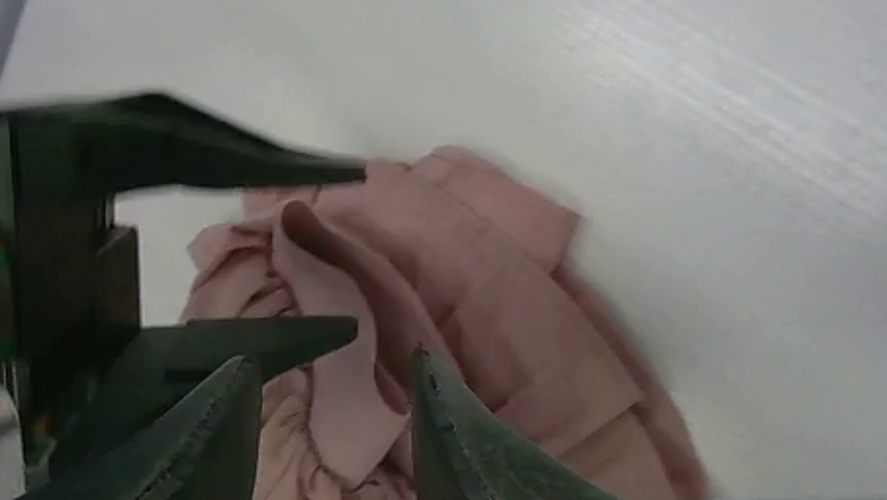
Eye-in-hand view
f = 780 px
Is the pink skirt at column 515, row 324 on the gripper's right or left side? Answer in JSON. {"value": "right"}
